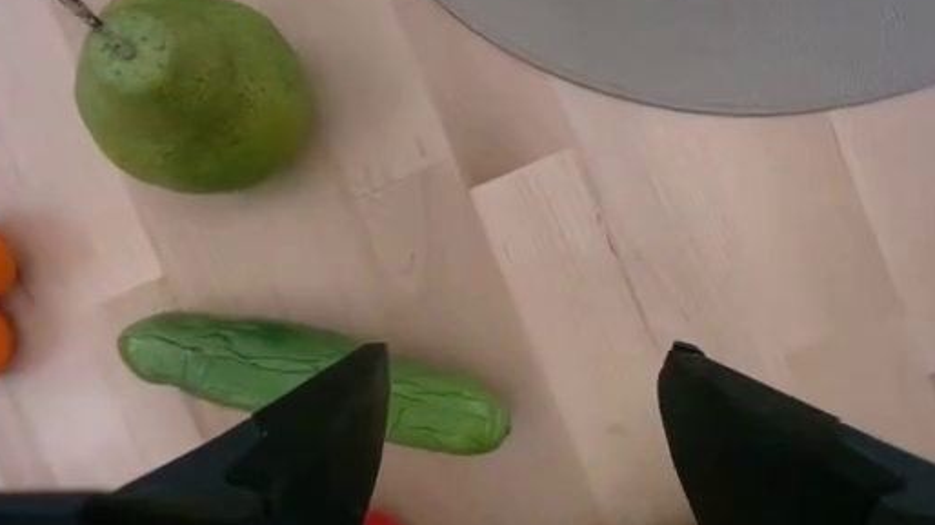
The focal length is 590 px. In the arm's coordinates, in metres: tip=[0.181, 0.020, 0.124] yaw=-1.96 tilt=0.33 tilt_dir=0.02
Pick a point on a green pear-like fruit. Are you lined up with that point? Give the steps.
Green pear-like fruit: at (193, 100)
Going straight down, the gripper lands at: (539, 297)
Error right in the picture ≈ -0.104 m
Error up in the picture ≈ 0.067 m
Picture right, in the arm's axes = (cos(yaw), sin(yaw)) = (cos(-1.96), sin(-1.96)) = (-0.379, -0.925)
Picture up, in the arm's axes = (-sin(yaw), cos(yaw)) = (0.925, -0.379)
Move = error right · picture right + error up · picture up = -0.104 · (-0.379, -0.925) + 0.067 · (0.925, -0.379) = (0.101, 0.071) m
New position = tip + move = (0.181, 0.020) + (0.101, 0.071) = (0.282, 0.091) m
Distance to move = √(0.101² + 0.071²) = 0.123 m
Lined up (within 0.02 m)? 0.123 ≥ 0.02, so no
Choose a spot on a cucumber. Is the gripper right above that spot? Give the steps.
Cucumber: at (235, 360)
Going straight down, the gripper lands at: (539, 297)
Error right in the picture ≈ -0.111 m
Error up in the picture ≈ -0.020 m
Picture right, in the arm's axes = (cos(yaw), sin(yaw)) = (cos(-1.96), sin(-1.96)) = (-0.379, -0.925)
Picture up, in the arm's axes = (-sin(yaw), cos(yaw)) = (0.925, -0.379)
Move = error right · picture right + error up · picture up = -0.111 · (-0.379, -0.925) + (-0.020) · (0.925, -0.379) = (0.024, 0.110) m
New position = tip + move = (0.181, 0.020) + (0.024, 0.110) = (0.205, 0.130) m
Distance to move = √(0.024² + 0.110²) = 0.113 m
Lined up (within 0.02 m)? 0.113 ≥ 0.02, so no
